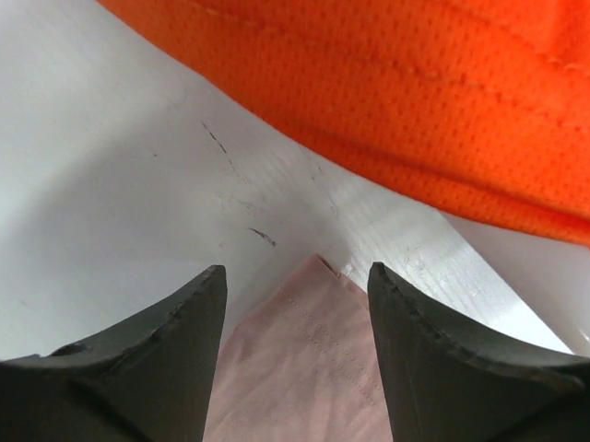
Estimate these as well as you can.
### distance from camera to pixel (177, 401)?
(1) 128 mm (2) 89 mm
(2)

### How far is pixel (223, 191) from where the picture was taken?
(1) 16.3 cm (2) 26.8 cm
(1)

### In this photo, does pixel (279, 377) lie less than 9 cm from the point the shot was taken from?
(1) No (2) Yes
(1)

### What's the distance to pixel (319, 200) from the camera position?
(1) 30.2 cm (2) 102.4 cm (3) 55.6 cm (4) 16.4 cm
(4)

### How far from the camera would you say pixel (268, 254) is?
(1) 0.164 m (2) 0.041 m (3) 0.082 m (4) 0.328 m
(1)

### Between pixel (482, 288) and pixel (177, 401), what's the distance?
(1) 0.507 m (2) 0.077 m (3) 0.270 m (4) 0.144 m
(4)

